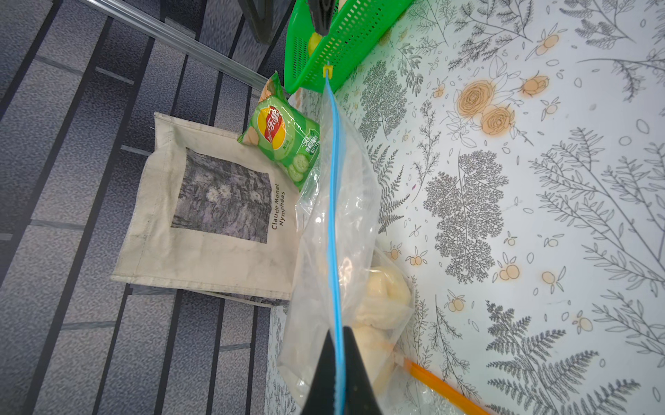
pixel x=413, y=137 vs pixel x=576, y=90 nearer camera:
Pixel x=576, y=90.
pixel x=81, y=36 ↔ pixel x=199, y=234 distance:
0.581 metres.
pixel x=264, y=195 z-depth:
0.492 metres.
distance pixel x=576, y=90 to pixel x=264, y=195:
0.466 metres.
